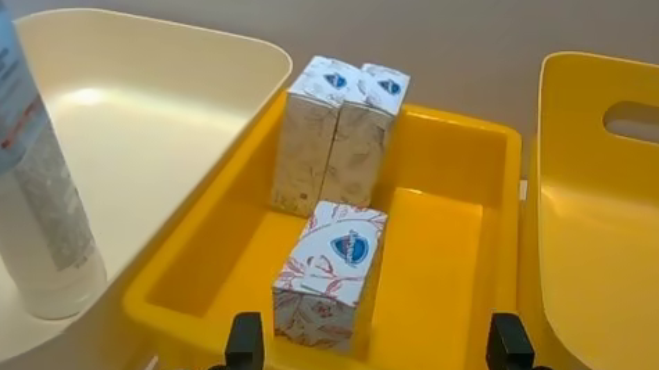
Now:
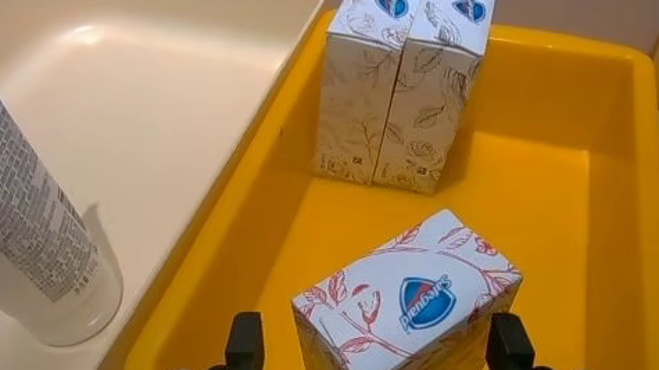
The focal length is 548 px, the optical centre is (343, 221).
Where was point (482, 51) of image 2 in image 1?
[395, 113]
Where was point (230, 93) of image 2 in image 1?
[204, 148]
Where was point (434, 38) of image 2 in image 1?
[363, 101]
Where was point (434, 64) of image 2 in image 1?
[363, 120]
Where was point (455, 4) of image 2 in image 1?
[379, 83]
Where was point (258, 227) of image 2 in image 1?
[224, 230]
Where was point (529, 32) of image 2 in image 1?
[435, 112]
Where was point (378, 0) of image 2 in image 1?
[325, 76]
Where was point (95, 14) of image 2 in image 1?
[95, 81]
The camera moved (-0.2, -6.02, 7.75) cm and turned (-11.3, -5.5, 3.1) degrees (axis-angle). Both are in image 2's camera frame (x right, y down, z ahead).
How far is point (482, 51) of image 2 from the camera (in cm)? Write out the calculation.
Match in image 1: (395, 113)
Lens distortion: small
With the camera's turn undone = (395, 113) rotated by (11.3, 5.5, -3.1) degrees = (444, -12)
Shift in y = -12 - 51 = -63 px
Pixels from centre = -12 - 221 = -233 px
Depth = (focal length × move down - pixels from centre × move ahead) / shift = (548 × (-6.02) - (-233) × 7.75) / (-63) = (-3298.96 - (-1805.75)) / (-63) = -1493.21 / (-63) = 23.7 cm
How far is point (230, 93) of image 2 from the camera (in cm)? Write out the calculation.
Match in image 1: (204, 148)
Lens distortion: small
With the camera's turn undone = (204, 148) rotated by (11.3, 5.5, -3.1) degrees = (247, 43)
Shift in y = 43 - 93 = -50 px
Pixels from centre = 43 - 221 = -178 px
Depth = (focal length × move down - pixels from centre × move ahead) / shift = (548 × (-6.02) - (-178) × 7.75) / (-50) = (-3298.96 - (-1379.5)) / (-50) = -1919.46 / (-50) = 38.4 cm
